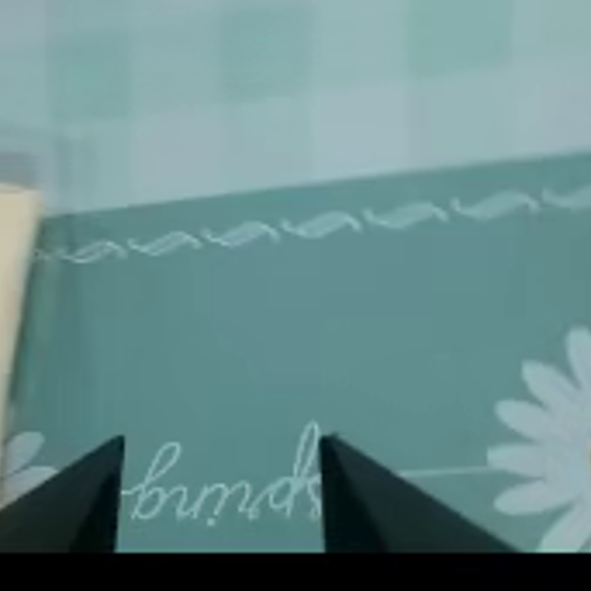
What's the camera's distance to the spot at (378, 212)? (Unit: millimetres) 349 mm
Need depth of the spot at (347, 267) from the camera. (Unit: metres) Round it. 0.35 m
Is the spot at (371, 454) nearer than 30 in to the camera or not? yes
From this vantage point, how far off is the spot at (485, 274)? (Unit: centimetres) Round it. 35 cm
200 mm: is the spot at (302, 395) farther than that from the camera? yes
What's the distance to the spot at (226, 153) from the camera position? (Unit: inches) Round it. 14 in
